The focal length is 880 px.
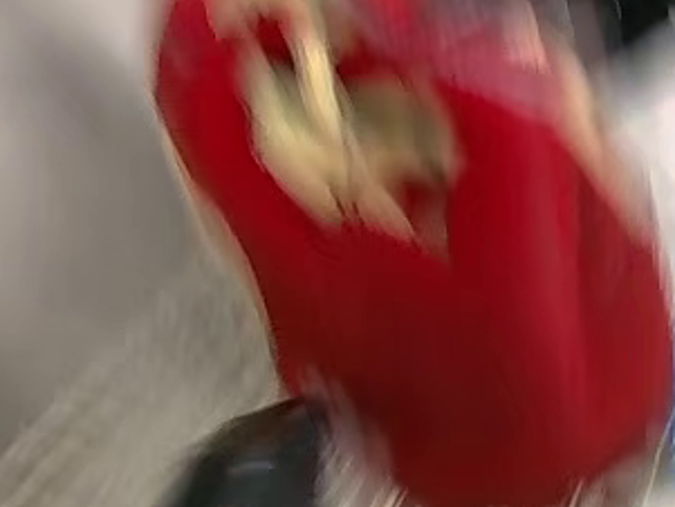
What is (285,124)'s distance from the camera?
11.4 centimetres

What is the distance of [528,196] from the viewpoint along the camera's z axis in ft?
0.327

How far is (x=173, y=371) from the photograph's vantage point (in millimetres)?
288

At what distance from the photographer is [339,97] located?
0.110m

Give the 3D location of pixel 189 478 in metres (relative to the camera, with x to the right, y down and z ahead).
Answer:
(-0.013, 0.021, 0.082)

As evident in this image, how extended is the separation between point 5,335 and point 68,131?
0.189 ft

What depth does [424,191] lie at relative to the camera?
4.09 inches

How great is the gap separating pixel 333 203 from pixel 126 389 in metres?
0.181

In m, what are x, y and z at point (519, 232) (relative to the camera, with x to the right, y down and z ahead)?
(0.021, -0.002, 0.101)

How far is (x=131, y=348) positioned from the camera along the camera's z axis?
27.6cm

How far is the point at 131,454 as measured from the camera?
278 mm

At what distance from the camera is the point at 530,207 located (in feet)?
0.329

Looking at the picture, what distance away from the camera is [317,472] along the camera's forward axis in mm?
101

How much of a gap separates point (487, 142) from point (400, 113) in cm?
1.1

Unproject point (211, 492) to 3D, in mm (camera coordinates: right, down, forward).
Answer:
(-11, 21, 77)
